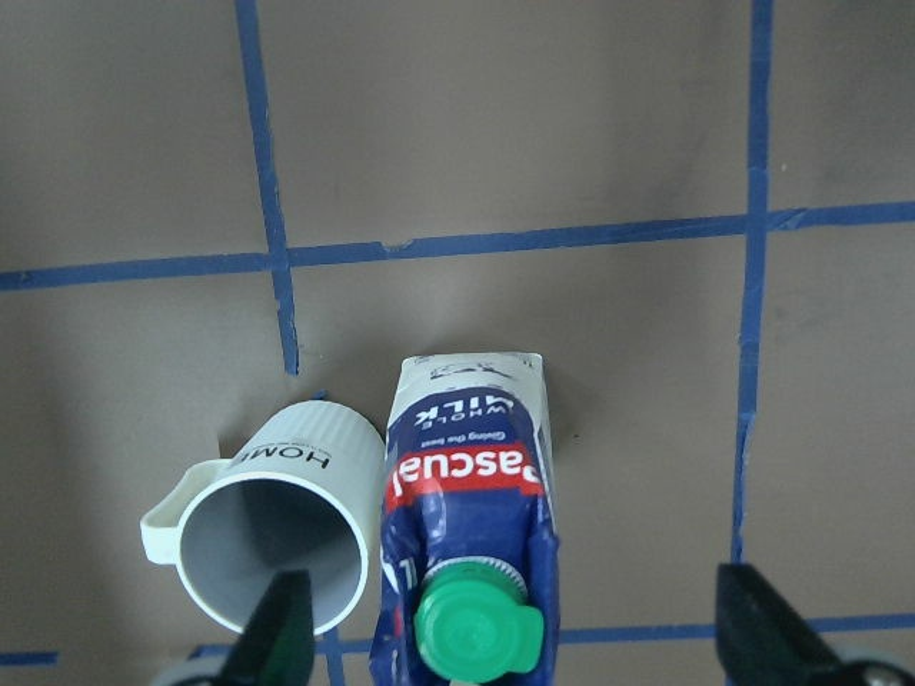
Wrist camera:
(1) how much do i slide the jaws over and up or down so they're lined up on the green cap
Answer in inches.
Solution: Left 0.3 in and down 0.9 in
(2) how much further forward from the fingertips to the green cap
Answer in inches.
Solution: Approx. 0.7 in
